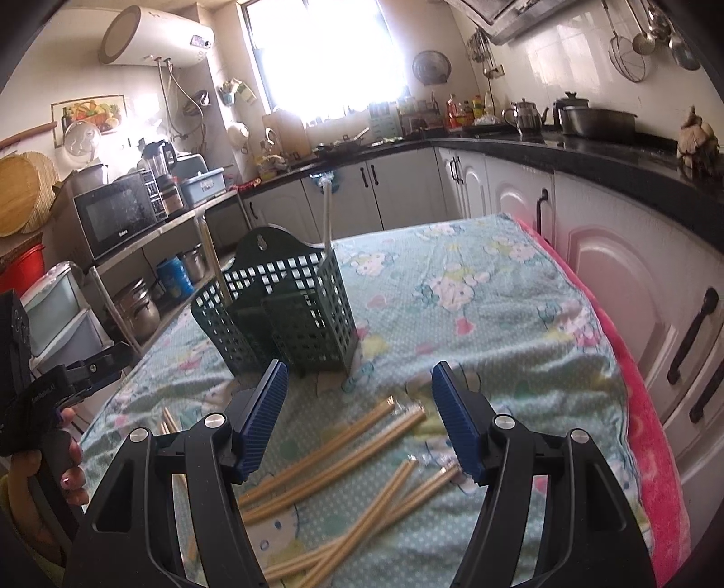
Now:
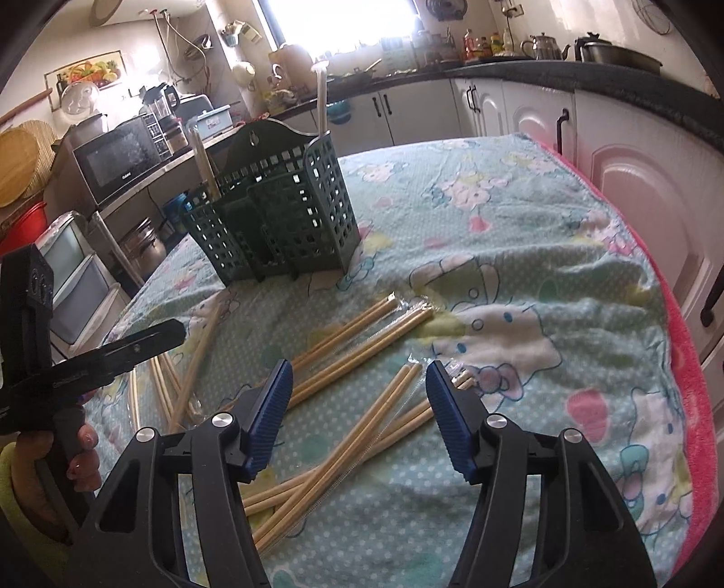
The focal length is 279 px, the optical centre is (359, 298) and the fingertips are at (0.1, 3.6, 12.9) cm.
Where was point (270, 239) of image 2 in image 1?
[280, 344]
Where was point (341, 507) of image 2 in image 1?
[362, 566]
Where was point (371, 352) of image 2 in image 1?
[377, 449]
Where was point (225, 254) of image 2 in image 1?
[235, 349]
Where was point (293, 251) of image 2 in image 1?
[301, 355]
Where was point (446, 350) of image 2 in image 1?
[437, 445]
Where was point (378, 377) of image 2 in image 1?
[383, 468]
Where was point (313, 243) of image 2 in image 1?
[320, 349]
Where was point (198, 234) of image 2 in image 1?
[208, 327]
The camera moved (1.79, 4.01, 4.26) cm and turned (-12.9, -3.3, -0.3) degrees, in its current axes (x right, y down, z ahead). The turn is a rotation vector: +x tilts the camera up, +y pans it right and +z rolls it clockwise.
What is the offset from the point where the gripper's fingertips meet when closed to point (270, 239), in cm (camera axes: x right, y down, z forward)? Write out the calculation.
Match in image 1: (280, 344)
Lens distortion: too large to triangulate
Depth ≈ 26.1 cm
Right of the camera ≈ -8.8 cm
Down from the camera ≈ -5.7 cm
From the fingertips = (right, down, depth) - fingertips = (-8.8, -5.7, 26.1) - (0.1, 3.6, 12.9) = (-8.9, -9.3, 13.2) cm
Between the fingers? no
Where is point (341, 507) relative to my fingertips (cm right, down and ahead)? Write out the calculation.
Match in image 1: (362, 566)
Lens distortion: too large to triangulate
Depth ≈ 11.4 cm
Right of the camera ≈ -1.0 cm
Down from the camera ≈ 10.9 cm
From the fingertips = (right, down, depth) - fingertips = (-1.0, 10.9, 11.4) - (0.1, 3.6, 12.9) = (-1.1, 7.3, -1.5) cm
Between the fingers? no
